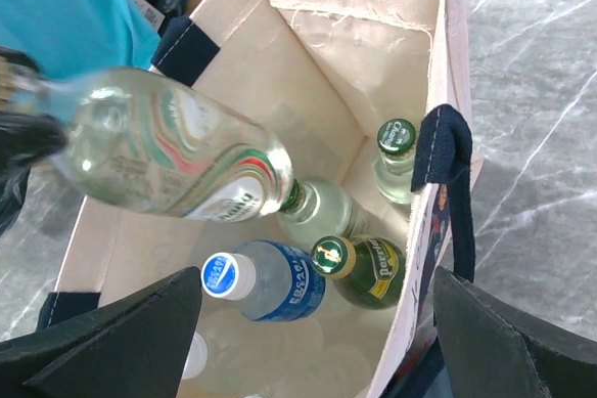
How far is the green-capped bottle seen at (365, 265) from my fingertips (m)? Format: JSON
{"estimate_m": 0.155}

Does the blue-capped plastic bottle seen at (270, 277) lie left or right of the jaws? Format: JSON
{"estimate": "left"}

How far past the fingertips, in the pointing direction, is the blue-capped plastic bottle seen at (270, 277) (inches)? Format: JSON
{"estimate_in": 2.9}

